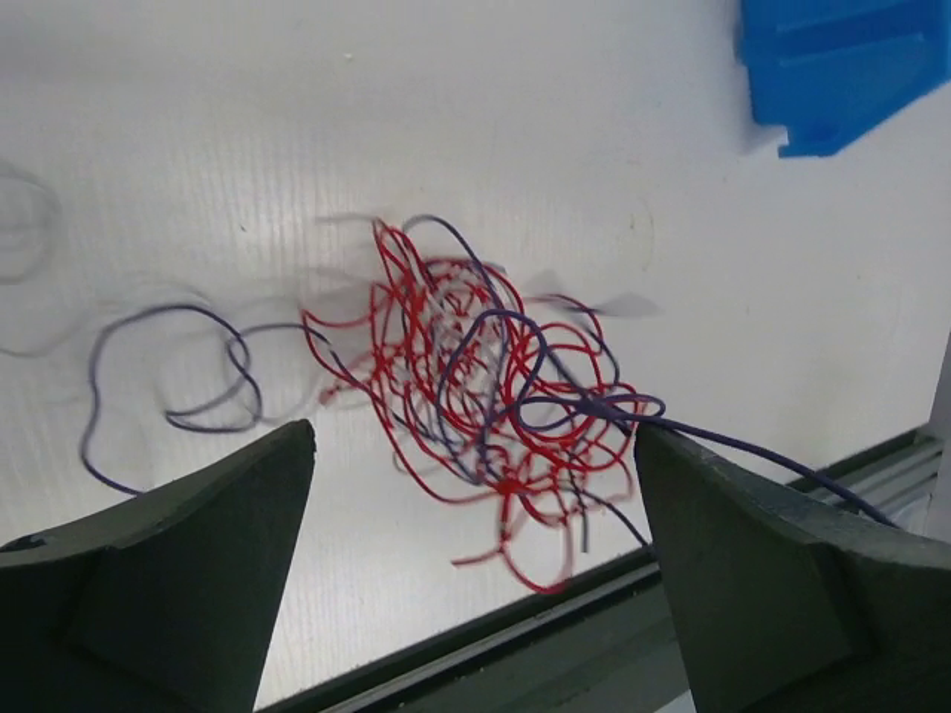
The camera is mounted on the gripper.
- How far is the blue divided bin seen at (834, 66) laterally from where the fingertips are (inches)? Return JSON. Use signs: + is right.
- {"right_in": 7.8}
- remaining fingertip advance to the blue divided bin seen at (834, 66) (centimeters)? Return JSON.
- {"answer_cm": 24.8}
